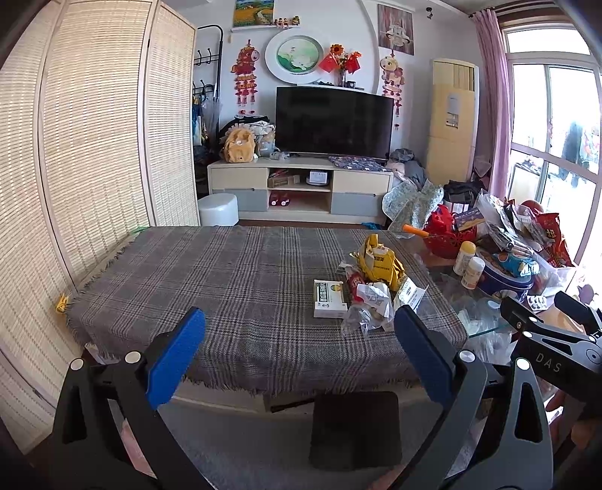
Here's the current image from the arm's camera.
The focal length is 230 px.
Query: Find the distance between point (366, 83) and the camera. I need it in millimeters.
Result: 1787 mm
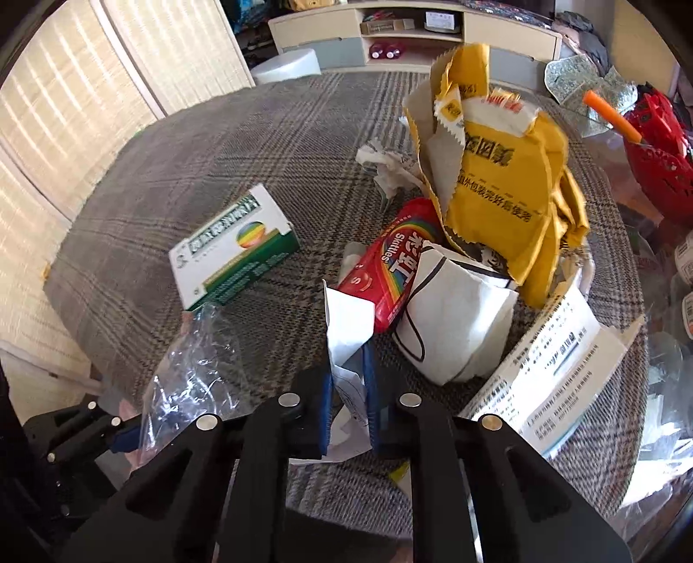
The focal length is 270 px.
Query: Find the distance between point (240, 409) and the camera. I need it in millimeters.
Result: 147 mm
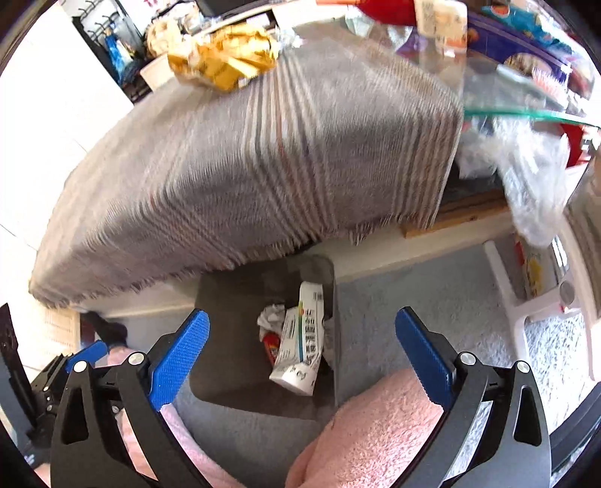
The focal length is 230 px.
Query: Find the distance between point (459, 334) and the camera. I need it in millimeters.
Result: 361 mm
